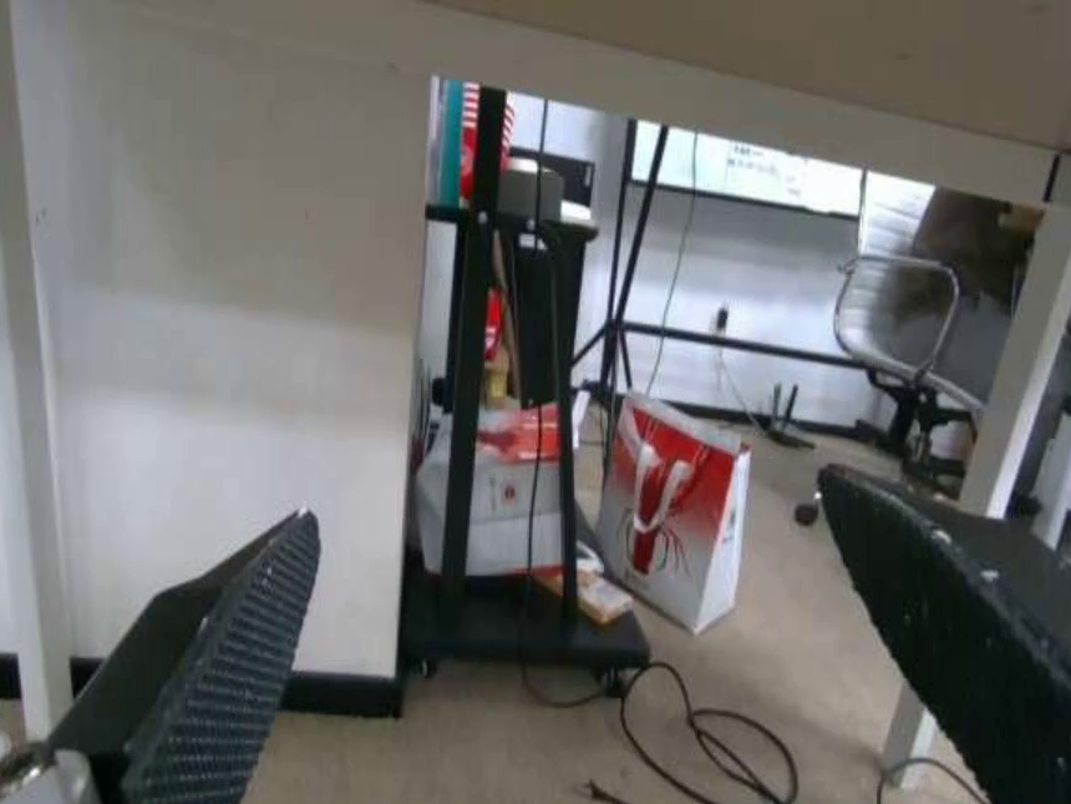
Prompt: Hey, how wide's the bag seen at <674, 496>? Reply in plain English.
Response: 0.30 meters

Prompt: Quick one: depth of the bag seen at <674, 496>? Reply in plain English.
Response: Looks like 1.23 meters.

